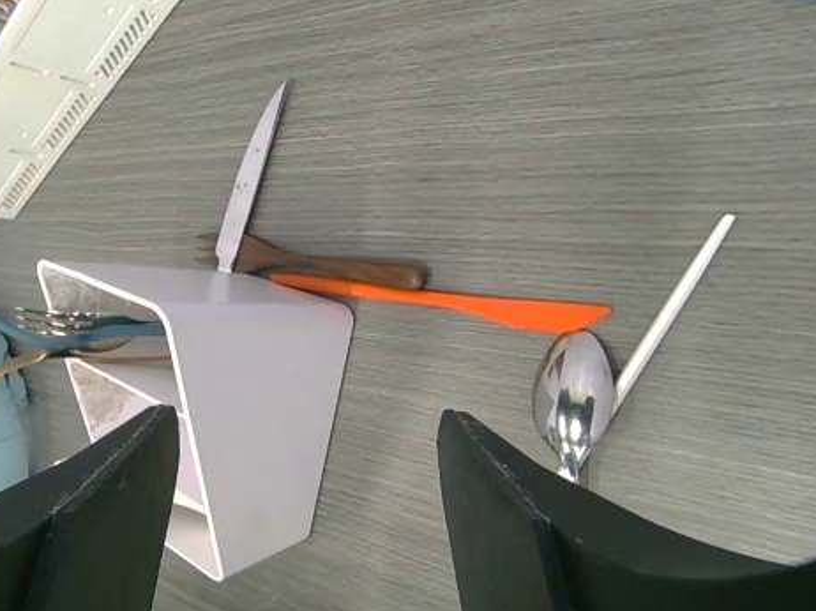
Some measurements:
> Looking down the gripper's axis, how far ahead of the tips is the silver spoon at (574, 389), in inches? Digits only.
3.6
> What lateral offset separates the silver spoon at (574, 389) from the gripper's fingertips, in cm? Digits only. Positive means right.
11.4
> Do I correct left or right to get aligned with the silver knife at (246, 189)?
left
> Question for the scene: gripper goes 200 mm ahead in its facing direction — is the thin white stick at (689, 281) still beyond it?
No.
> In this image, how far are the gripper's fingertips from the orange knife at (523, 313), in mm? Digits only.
195
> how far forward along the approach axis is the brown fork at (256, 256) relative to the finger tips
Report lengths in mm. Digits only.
218
